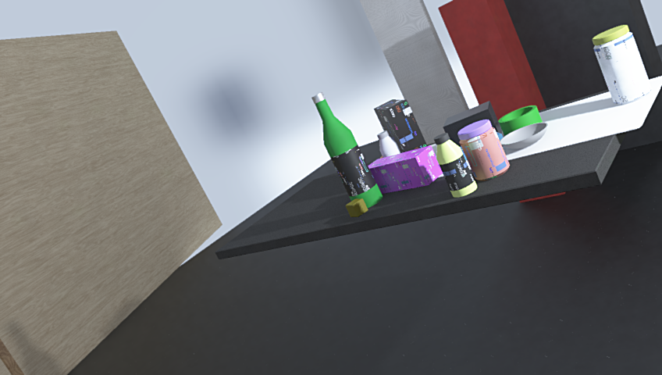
Q: Calculate the distance from the box near (406, 170) to the jar near (621, 65). Reply in plain English.
A: About 51 centimeters apart.
Q: Distance of the jar near (621, 65) from the lens? Reply in plain English.
A: 115 centimeters or so.
Q: which of point (343, 201) and the bottle near (347, 156) does the camera see from farther away
Reply in plain English.
A: Point (343, 201) is deeper.
Q: Ranking the box near (406, 170) and point (507, 372) by distance from the camera, which comes out farther? Reply in plain English.
A: Point (507, 372) is the farther one.
Q: How far apart are point (359, 205) and the bottle near (347, 156) in real space, point to point? Reply in plain English.
A: 12 centimeters
Q: For this image, determine the depth of point (359, 205). Reply in plain English.
A: About 133 centimeters from the camera.
Q: How far is point (467, 122) from where the picture was taken? Reply in plain English.
A: Close to 138 centimeters.
